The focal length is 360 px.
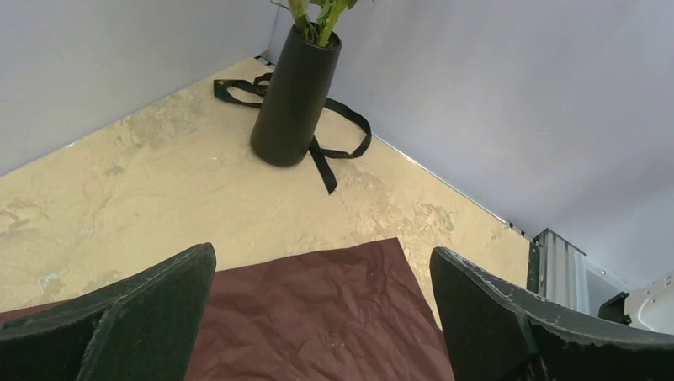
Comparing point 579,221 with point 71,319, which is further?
point 579,221

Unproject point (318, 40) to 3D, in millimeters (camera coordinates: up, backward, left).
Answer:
(202, -491, 25)

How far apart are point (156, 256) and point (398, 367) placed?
0.332 meters

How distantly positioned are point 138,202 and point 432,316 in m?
0.437

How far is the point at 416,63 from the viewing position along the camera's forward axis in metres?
0.699

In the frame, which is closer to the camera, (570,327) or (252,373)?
(570,327)

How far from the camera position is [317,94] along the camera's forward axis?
52.2cm

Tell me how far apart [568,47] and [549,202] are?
310 mm

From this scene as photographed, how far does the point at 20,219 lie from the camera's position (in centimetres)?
40.8

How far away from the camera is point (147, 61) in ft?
1.762

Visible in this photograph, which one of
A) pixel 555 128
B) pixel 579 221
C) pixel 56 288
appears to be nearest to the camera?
pixel 56 288

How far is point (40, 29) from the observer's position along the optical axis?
381 mm

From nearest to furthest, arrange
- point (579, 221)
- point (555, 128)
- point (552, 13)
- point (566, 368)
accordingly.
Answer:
point (566, 368) < point (552, 13) < point (555, 128) < point (579, 221)

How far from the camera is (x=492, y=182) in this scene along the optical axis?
77.0 cm

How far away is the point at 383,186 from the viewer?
0.674 m

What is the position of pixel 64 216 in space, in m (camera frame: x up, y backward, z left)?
(-0.031, -0.427, 0.323)

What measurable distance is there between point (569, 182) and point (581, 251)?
0.178 meters

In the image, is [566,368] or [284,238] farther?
[284,238]

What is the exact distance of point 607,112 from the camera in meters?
0.602

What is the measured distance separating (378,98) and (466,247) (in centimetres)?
35.6

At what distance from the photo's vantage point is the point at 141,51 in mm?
516

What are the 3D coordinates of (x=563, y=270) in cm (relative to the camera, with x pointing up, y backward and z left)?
(-15.9, -71.1, -45.0)

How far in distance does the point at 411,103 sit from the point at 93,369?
737mm
